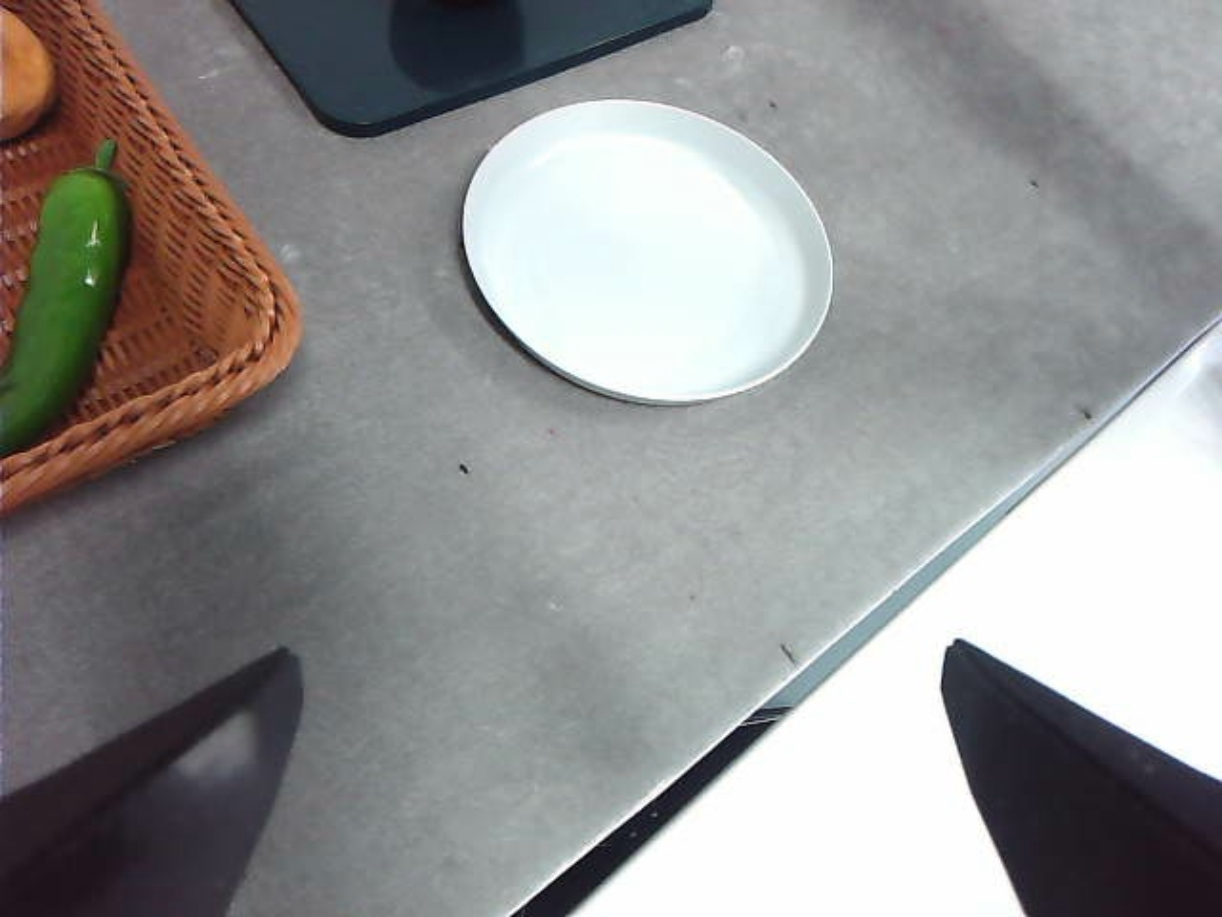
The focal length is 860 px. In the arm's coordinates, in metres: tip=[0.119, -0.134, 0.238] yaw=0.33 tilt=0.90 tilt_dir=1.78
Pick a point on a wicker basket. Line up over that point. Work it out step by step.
Wicker basket: pixel (205, 329)
Spot straight below the gripper: (531, 855)
Gap right in the image ~ -0.147 m
Gap up in the image ~ 0.192 m
Image right, in the arm's axes = (cos(yaw), sin(yaw)) = (cos(0.33), sin(0.33)) = (0.946, 0.324)
Image up, in the arm's axes = (-sin(yaw), cos(yaw)) = (-0.324, 0.946)
Move = gap right * image right + gap up * image up = -0.147 * (0.946, 0.324) + 0.192 * (-0.324, 0.946) = (-0.201, 0.134) m
Target = tip + move = (0.119, -0.134) + (-0.201, 0.134) = (-0.082, 0.000) m
Distance to move = sqrt((-0.201)**2 + 0.134**2) = 0.242 m
Lined up before the move (within 0.02 m)? 0.242 >= 0.02, so no
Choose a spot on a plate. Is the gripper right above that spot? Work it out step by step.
Plate: pixel (646, 249)
Spot straight below the gripper: (531, 855)
Gap right in the image ~ 0.042 m
Gap up in the image ~ 0.280 m
Image right, in the arm's axes = (cos(yaw), sin(yaw)) = (cos(0.33), sin(0.33)) = (0.946, 0.324)
Image up, in the arm's axes = (-sin(yaw), cos(yaw)) = (-0.324, 0.946)
Move = gap right * image right + gap up * image up = 0.042 * (0.946, 0.324) + 0.280 * (-0.324, 0.946) = (-0.051, 0.278) m
Target = tip + move = (0.119, -0.134) + (-0.051, 0.278) = (0.068, 0.144) m
Distance to move = sqrt((-0.051)**2 + 0.278**2) = 0.283 m
Lined up (within 0.02 m)? 0.283 >= 0.02, so no
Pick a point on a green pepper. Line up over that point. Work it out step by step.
Green pepper: pixel (79, 258)
Spot straight below the gripper: (531, 855)
Gap right in the image ~ -0.191 m
Gap up in the image ~ 0.204 m
Image right, in the arm's axes = (cos(yaw), sin(yaw)) = (cos(0.33), sin(0.33)) = (0.946, 0.324)
Image up, in the arm's axes = (-sin(yaw), cos(yaw)) = (-0.324, 0.946)
Move = gap right * image right + gap up * image up = -0.191 * (0.946, 0.324) + 0.204 * (-0.324, 0.946) = (-0.247, 0.131) m
Target = tip + move = (0.119, -0.134) + (-0.247, 0.131) = (-0.128, -0.003) m
Distance to move = sqrt((-0.247)**2 + 0.131**2) = 0.280 m
Lined up before the move (within 0.02 m)? 0.280 >= 0.02, so no
